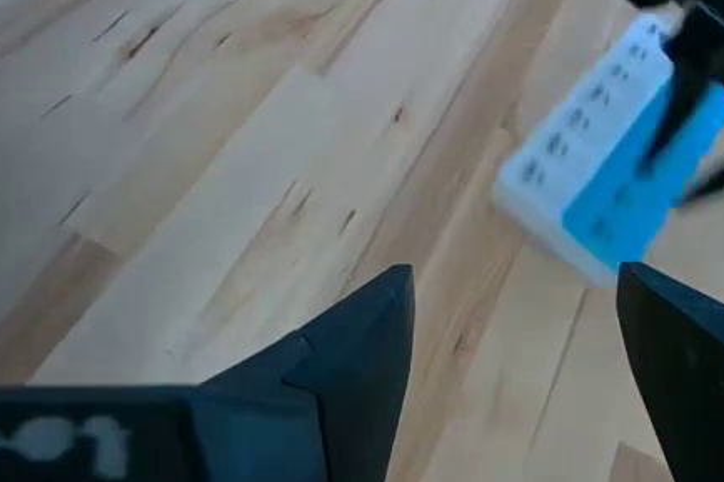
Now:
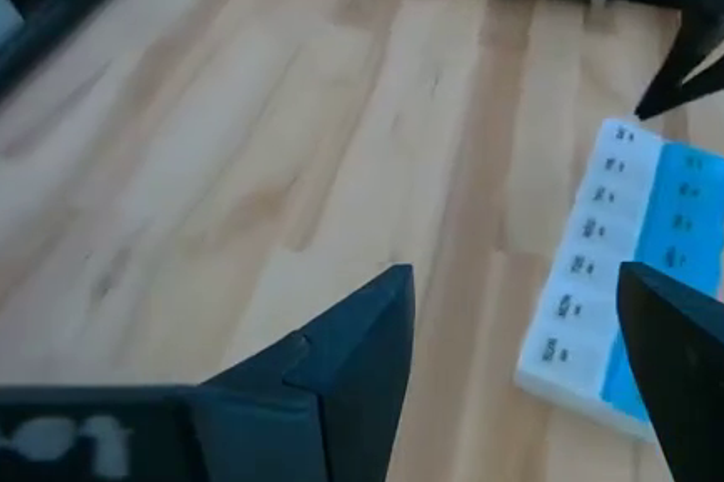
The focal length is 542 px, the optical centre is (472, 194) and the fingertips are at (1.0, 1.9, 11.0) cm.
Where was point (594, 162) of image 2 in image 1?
[602, 65]
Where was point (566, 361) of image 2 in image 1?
[541, 184]
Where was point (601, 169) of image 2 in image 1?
[606, 73]
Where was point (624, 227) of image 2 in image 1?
[608, 127]
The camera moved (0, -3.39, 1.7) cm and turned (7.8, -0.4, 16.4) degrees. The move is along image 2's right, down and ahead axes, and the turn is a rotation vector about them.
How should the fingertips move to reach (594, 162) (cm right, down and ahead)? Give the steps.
Match in image 1: (602, 65)
Lens distortion: small
Without the rotation = (602, 65) rotated by (-7.8, 0.4, -16.4) degrees = (572, 109)
Parallax in y = 109 - 162 = -53 px
Pixels from centre = 109 - 194 = -85 px
Depth = (focal length × move down - pixels from centre × move ahead) / parallax = (542 × (-3.39) - (-85) × 1.7) / (-53) = (-1837.38 - (-144.5)) / (-53) = -1692.88 / (-53) = 31.9 cm
Right of the camera = (x - centre x) × depth / focal length = (594 - 472) × 31.9 / 542 = 7.2 cm
Down from the camera = (y - centre y) × depth / focal length = (162 - 194) × 31.9 / 542 = -1.9 cm
From the fingertips = (right, down, depth) - fingertips = (7.2, -1.9, 31.9) - (1.0, 1.9, 11.0) = (6.2, -3.8, 20.9) cm
Between the fingers? no
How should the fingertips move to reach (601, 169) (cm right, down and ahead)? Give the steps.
Match in image 1: (606, 73)
Lens distortion: small
Without the rotation = (606, 73) rotated by (-7.8, 0.4, -16.4) degrees = (578, 115)
Parallax in y = 115 - 169 = -54 px
Pixels from centre = 115 - 194 = -79 px
Depth = (focal length × move down - pixels from centre × move ahead) / parallax = (542 × (-3.39) - (-79) × 1.7) / (-54) = (-1837.38 - (-134.3)) / (-54) = -1703.08 / (-54) = 31.5 cm
Right of the camera = (x - centre x) × depth / focal length = (601 - 472) × 31.5 / 542 = 7.5 cm
Down from the camera = (y - centre y) × depth / focal length = (169 - 194) × 31.5 / 542 = -1.5 cm
From the fingertips = (right, down, depth) - fingertips = (7.5, -1.5, 31.5) - (1.0, 1.9, 11.0) = (6.5, -3.4, 20.5) cm
Between the fingers? no
